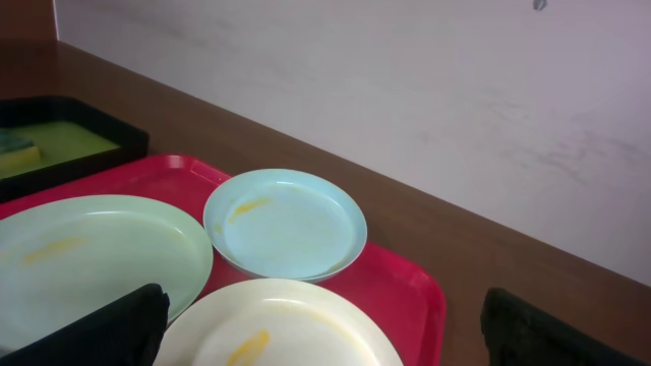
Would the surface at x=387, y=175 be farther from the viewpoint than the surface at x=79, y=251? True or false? True.
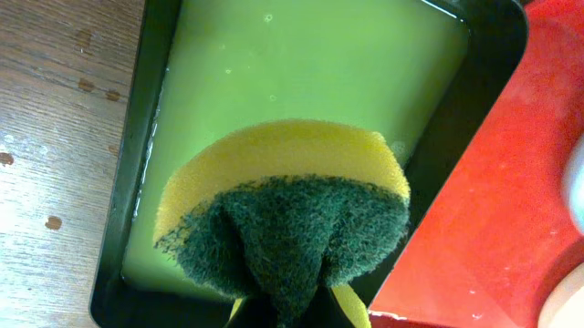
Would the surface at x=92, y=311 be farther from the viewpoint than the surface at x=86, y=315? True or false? False.
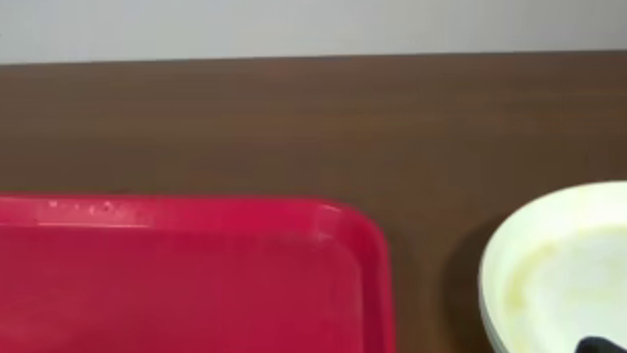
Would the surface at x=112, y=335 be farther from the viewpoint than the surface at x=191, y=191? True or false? False.
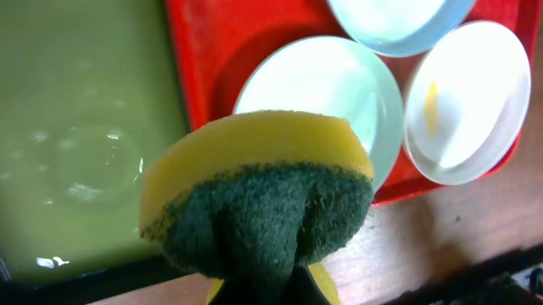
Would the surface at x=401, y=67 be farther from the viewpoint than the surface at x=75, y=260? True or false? True.
